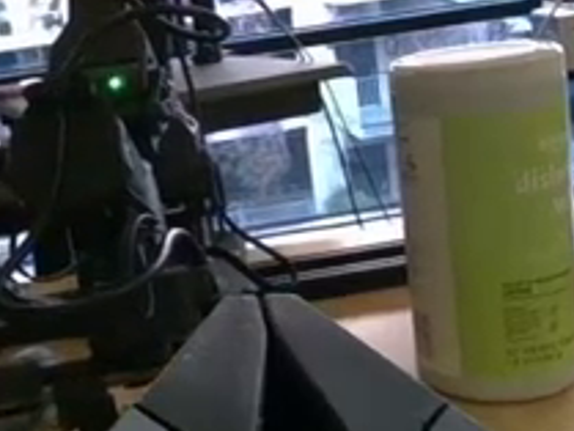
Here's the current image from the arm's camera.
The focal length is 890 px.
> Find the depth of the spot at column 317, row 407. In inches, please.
Depth: 3.1 inches.
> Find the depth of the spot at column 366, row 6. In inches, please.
Depth: 142.5 inches.
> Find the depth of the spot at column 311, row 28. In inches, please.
Depth: 142.1 inches.
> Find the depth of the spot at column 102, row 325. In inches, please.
Depth: 18.8 inches.
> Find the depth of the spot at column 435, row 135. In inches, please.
Depth: 21.0 inches.
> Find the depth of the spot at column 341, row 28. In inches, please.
Depth: 142.6 inches.
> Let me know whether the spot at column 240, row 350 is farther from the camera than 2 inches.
Yes.
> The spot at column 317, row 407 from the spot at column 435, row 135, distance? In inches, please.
They're about 18.3 inches apart.
